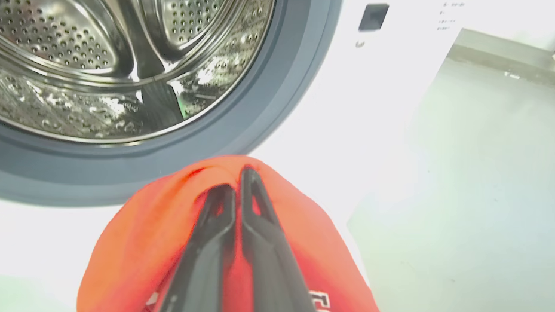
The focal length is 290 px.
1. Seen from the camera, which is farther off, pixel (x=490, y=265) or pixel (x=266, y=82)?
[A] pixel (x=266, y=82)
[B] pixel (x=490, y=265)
B
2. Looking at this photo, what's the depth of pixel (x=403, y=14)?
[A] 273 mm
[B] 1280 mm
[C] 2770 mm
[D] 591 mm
A
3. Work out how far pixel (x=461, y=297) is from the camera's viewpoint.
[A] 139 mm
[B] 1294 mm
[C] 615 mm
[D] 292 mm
C
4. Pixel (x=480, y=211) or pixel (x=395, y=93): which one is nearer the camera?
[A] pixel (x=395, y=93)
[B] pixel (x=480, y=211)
A
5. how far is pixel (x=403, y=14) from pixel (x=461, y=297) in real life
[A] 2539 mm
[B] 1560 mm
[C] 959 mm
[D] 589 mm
D
